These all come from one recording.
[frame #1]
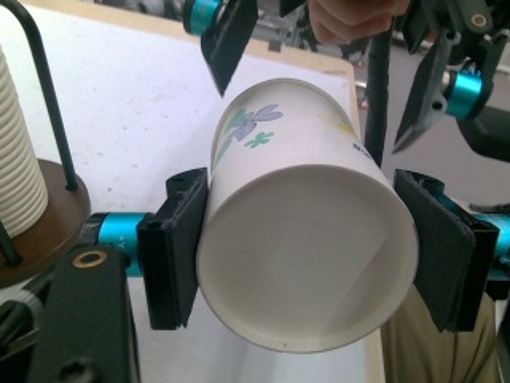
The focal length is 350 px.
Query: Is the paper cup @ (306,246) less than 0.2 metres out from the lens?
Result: Yep.
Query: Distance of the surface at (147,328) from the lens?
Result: About 0.200 metres.
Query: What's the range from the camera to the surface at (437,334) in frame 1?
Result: About 0.312 metres.
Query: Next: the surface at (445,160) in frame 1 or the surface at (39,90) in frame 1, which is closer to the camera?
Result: The surface at (39,90) in frame 1.
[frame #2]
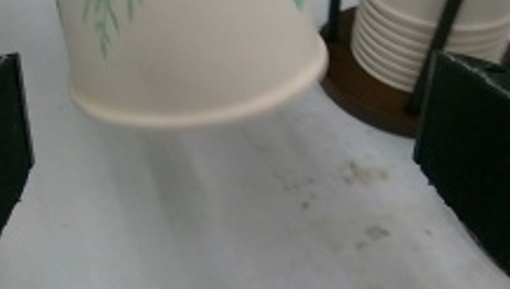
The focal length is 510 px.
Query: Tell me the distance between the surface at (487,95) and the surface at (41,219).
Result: About 0.184 metres.
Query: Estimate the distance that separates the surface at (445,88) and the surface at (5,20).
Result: About 0.301 metres.
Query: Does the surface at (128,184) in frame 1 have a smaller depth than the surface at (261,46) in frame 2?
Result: Nope.
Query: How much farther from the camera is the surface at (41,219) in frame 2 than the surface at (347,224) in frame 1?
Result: 0.141 metres.
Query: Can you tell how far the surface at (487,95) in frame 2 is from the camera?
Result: About 0.093 metres.
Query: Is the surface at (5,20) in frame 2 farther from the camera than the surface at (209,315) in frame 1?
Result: Yep.
